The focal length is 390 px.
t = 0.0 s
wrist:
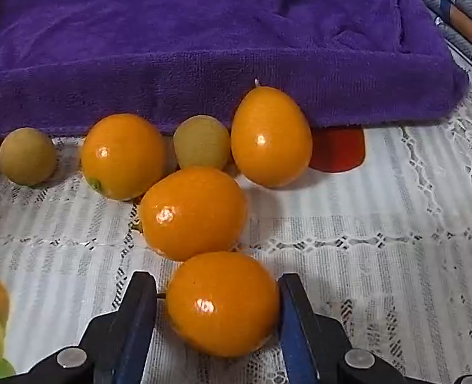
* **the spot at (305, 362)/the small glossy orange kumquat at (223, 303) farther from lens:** The small glossy orange kumquat at (223, 303)
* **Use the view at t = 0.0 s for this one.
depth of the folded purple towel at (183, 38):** 23.0 cm
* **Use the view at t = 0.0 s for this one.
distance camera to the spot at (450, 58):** 15.8 cm
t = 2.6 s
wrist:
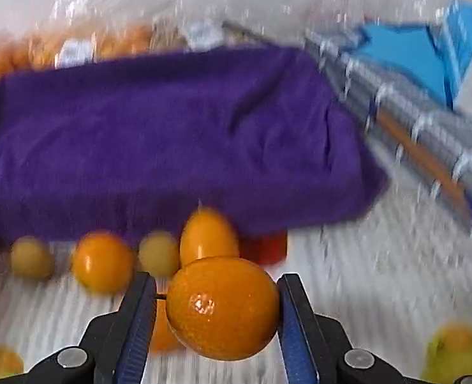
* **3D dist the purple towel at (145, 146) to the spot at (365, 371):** 26.4 cm
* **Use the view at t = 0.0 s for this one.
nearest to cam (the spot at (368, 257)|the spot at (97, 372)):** The spot at (97, 372)
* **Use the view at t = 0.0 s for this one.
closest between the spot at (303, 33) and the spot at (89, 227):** The spot at (89, 227)
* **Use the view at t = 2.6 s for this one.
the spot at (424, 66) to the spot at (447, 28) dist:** 7.9 cm
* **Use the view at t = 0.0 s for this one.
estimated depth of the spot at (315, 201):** 15.5 cm
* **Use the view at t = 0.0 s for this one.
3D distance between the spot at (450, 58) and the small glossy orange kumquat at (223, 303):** 15.1 cm
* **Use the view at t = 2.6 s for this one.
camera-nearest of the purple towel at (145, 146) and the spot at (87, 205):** The spot at (87, 205)
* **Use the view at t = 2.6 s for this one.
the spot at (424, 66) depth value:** 33.3 cm
